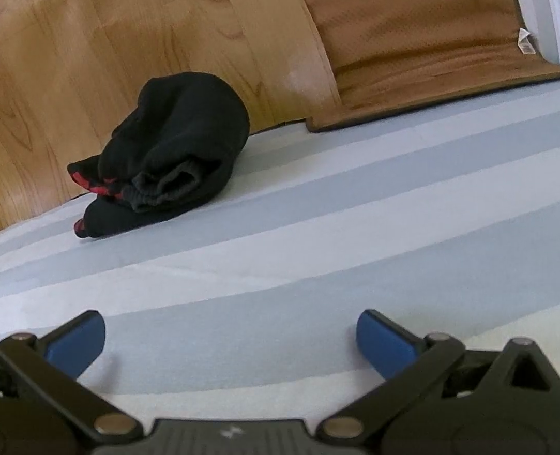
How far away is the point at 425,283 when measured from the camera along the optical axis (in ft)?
0.581

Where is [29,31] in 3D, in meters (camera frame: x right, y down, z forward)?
(-0.350, -0.286, 0.412)

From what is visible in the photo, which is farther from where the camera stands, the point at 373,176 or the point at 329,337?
the point at 373,176

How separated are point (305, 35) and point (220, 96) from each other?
15.5cm

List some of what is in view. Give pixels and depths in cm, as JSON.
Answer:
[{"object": "padded mat", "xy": [419, 25], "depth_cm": 41.4}]

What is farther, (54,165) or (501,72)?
(54,165)

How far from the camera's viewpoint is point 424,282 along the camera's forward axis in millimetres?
178

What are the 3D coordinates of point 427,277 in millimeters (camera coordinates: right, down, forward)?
(73, 24, 180)

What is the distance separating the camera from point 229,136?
0.329 m

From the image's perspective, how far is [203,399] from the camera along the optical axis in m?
0.155

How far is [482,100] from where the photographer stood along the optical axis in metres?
0.352

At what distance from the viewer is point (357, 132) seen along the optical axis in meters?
0.381

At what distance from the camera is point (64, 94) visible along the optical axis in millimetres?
475

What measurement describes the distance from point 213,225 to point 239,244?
0.160ft

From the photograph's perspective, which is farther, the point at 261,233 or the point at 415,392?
the point at 261,233

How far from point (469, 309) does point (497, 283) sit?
0.070ft

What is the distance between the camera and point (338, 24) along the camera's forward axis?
42.1 cm

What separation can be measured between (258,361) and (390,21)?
1.399 ft
